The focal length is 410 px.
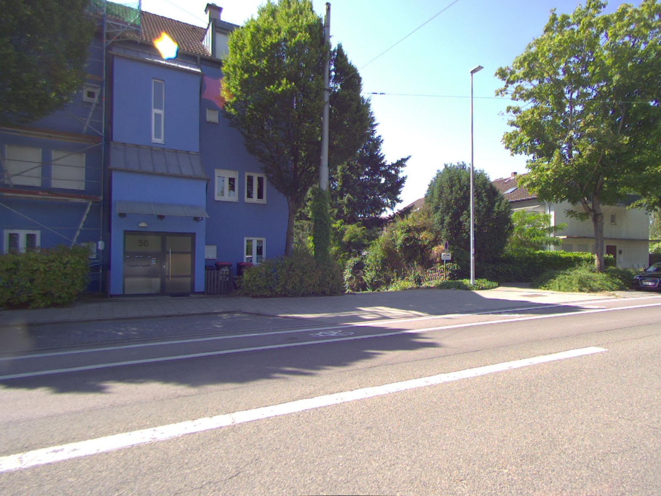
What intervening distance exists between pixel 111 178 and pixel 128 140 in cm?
201

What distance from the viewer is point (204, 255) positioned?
14.5 m

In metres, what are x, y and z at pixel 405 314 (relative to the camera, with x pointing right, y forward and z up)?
(2.09, 11.20, -1.78)

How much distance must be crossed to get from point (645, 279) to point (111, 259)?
80.2ft

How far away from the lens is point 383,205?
36.3 meters

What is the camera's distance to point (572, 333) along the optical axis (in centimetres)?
719

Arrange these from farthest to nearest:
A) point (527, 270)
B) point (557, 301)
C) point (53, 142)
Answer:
1. point (527, 270)
2. point (53, 142)
3. point (557, 301)

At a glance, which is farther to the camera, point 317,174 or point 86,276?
point 317,174

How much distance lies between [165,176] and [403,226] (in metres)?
14.2

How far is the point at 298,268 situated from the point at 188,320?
520cm

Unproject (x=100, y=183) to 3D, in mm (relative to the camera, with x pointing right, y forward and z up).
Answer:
(-8355, 15229, 2264)

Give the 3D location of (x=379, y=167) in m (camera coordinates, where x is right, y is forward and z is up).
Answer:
(4.25, 35.26, 6.73)

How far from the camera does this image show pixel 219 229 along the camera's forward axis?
1723 cm

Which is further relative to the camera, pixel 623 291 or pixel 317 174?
pixel 623 291

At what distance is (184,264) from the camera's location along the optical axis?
14.2 metres

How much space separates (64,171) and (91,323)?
7967mm

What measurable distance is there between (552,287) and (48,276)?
19.5 metres

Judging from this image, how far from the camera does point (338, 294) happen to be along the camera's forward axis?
1463 centimetres

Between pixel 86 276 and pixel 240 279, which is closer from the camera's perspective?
pixel 86 276

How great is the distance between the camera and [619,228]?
118 feet

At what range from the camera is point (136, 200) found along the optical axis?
13.4 metres

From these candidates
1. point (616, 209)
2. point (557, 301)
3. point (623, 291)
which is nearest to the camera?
point (557, 301)

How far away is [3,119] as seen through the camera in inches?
444
